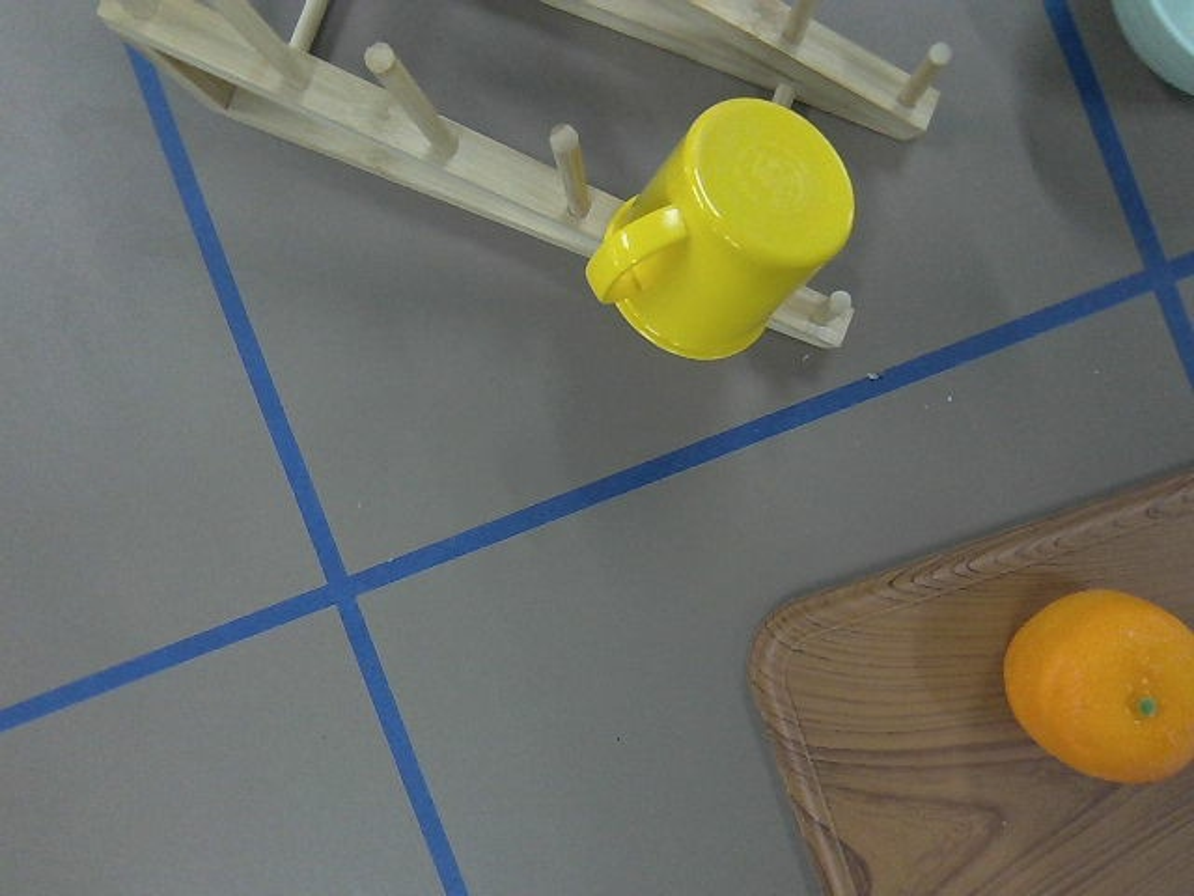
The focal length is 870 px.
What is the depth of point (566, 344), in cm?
39.9
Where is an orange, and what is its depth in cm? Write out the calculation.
Position in the image: (1101, 667)
Edge pixels: (1098, 590), (1098, 775)
Size in pixels = 775 - 590 = 185 px
True size ≈ 7.1 cm
Distance from the camera = focal length · true size / size in pixels = 870 · 7.1 / 185 = 33.4 cm
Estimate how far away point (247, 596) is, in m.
0.406
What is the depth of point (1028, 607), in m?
0.378
